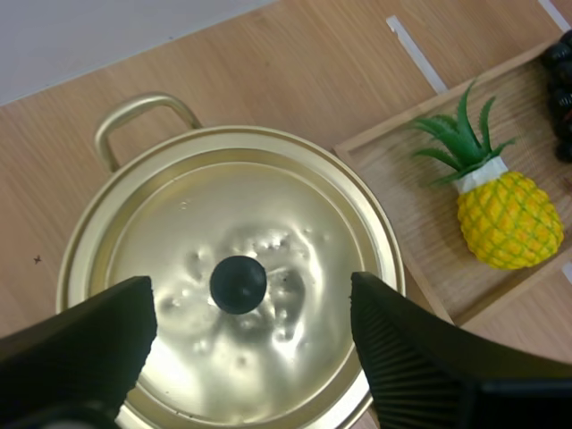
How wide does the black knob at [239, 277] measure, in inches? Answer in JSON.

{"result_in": 1.0}

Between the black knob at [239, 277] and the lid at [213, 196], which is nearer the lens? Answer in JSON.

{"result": "black knob"}

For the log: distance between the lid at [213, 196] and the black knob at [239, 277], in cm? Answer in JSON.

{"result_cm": 5.7}

